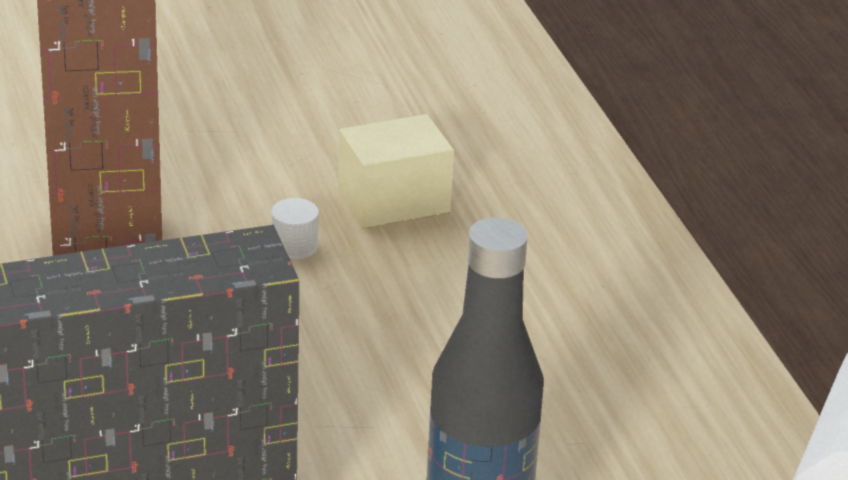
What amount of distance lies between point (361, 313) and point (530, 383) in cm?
30.9

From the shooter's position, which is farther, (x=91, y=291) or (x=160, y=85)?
(x=160, y=85)

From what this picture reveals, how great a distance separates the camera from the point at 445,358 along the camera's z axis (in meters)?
1.208

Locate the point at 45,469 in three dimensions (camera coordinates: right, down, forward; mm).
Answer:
(-202, 122, 1219)

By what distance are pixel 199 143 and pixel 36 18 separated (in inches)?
8.88

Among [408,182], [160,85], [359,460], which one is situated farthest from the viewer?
[160,85]

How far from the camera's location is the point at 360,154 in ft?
5.110

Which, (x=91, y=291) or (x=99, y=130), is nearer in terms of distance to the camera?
(x=91, y=291)

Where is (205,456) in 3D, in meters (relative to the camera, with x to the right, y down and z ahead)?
(-0.119, 0.118, 1.248)

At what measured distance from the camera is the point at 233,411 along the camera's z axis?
1236 millimetres

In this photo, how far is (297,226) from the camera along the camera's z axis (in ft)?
5.016

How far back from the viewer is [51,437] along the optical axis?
120.8 centimetres

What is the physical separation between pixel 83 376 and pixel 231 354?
7.9cm

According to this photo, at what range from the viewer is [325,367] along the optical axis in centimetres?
144.8

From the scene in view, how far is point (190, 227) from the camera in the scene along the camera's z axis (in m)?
1.570

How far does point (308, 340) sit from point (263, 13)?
1.416ft

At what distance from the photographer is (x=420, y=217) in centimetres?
159.1
